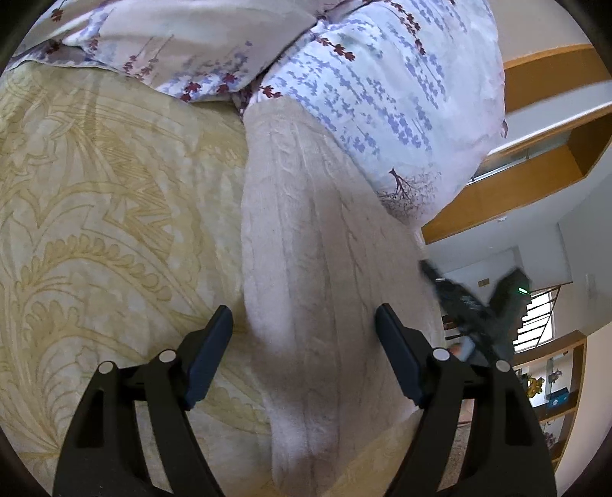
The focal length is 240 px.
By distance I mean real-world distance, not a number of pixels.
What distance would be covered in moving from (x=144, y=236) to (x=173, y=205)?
1.00 inches

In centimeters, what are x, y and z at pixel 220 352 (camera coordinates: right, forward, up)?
(-3.8, 9.4, -4.6)

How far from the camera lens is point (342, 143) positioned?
0.619 ft

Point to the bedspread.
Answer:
[95, 213]

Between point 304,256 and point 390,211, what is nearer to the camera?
point 304,256

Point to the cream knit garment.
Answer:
(306, 236)

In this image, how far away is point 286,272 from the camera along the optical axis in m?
0.112

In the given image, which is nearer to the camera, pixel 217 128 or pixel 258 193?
pixel 258 193

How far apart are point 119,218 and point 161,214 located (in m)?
0.025

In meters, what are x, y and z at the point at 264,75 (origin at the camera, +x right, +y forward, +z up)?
(-0.033, 0.153, 0.144)

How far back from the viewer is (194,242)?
0.395ft

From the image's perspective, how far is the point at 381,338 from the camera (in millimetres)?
116

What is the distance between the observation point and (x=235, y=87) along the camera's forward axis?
0.465ft

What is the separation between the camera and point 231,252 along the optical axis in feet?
0.449

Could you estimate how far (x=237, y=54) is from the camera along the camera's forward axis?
0.116 m

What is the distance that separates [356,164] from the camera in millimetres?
215

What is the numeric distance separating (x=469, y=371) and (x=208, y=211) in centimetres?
15.5

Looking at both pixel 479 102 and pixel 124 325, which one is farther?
pixel 479 102

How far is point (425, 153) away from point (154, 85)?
0.889ft
